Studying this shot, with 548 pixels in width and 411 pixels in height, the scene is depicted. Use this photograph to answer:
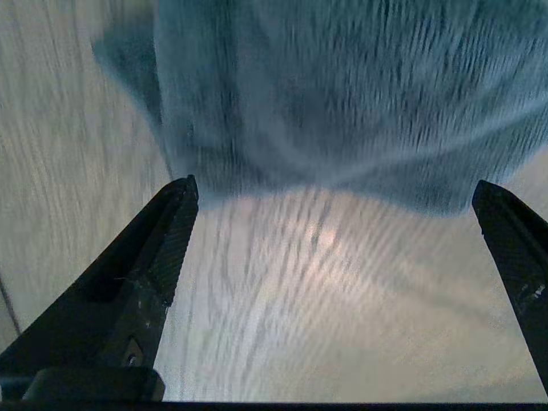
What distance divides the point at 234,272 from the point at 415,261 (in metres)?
0.11

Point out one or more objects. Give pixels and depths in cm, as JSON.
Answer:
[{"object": "cloth", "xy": [351, 108], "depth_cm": 14.5}]

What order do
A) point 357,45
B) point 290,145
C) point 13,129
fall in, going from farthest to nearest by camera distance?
point 13,129, point 290,145, point 357,45

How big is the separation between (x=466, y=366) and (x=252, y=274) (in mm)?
191

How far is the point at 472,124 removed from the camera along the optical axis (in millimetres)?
139

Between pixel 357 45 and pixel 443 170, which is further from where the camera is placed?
pixel 443 170

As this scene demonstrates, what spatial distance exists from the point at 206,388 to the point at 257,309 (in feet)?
0.49

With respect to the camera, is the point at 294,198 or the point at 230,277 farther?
the point at 230,277

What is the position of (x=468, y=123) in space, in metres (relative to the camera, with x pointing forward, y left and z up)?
(0.139, -0.076, 0.032)

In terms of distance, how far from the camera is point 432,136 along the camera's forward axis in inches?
5.77

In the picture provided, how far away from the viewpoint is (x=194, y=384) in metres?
0.36

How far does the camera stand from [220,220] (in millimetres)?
214

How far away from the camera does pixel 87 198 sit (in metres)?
0.21

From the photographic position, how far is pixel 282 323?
27.5cm

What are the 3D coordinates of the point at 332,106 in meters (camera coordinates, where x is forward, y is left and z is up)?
(0.145, -0.023, 0.039)

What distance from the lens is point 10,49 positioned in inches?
6.47

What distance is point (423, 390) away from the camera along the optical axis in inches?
12.39

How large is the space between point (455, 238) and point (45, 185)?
228 mm
